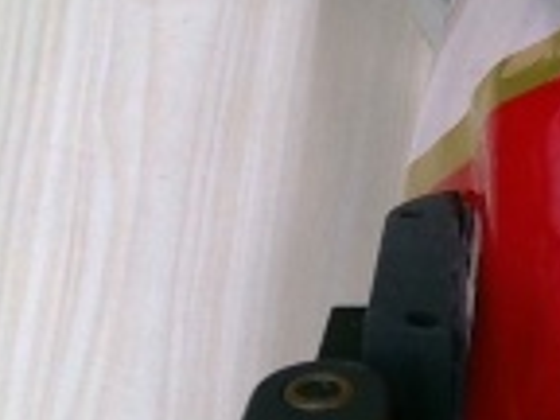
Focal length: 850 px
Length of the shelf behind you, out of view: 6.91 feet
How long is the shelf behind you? The shelf behind me is 6.91 feet long.
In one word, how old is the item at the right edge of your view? Unknown
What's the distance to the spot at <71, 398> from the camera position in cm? 34.3
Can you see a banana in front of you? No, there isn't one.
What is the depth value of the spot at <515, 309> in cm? 9.0
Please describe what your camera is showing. A dark gripper finger is against a shiny red, gold and white item at the right, above a pale surface with a streaky wood-like grain.
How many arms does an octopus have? An octopus has eight arms.
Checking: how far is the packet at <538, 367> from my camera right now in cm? 8.7
